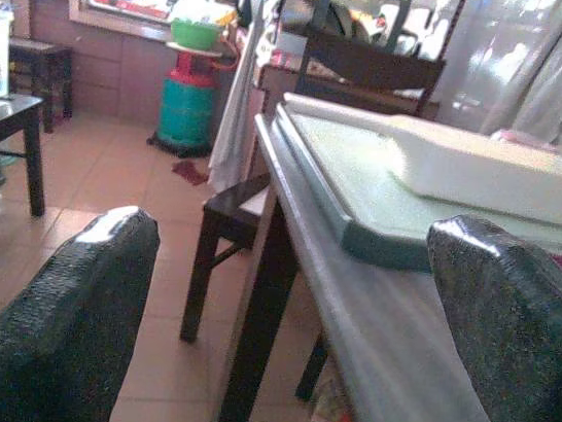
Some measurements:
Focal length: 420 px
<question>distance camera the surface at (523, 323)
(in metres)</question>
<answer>0.066</answer>
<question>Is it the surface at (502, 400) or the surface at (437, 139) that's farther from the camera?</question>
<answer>surface at (437, 139)</answer>
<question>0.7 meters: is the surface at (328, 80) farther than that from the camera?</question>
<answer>yes</answer>
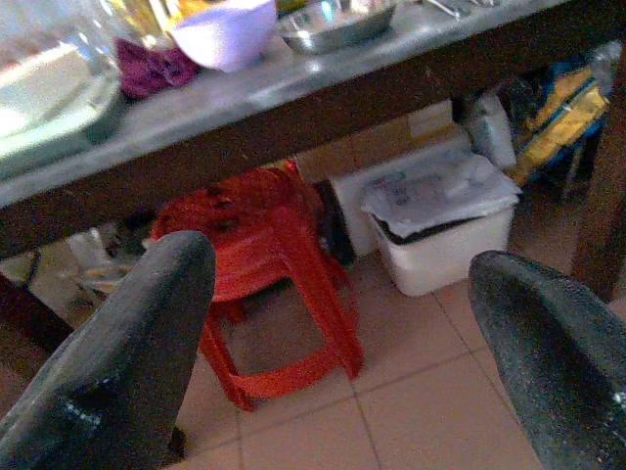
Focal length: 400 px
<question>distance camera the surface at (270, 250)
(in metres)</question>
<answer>0.705</answer>
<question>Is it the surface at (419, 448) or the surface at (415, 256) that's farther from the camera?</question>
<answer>surface at (415, 256)</answer>
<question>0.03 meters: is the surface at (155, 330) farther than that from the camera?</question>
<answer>yes</answer>
